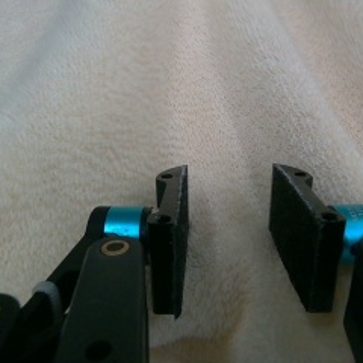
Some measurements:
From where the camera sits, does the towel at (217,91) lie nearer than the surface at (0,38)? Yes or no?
yes
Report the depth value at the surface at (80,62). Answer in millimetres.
approximately 170 millimetres
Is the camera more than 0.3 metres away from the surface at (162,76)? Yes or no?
no
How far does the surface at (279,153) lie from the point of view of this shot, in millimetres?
approximately 132 millimetres
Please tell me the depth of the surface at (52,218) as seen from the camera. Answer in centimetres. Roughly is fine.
approximately 14 centimetres
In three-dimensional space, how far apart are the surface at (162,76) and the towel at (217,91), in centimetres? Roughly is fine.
approximately 3 centimetres
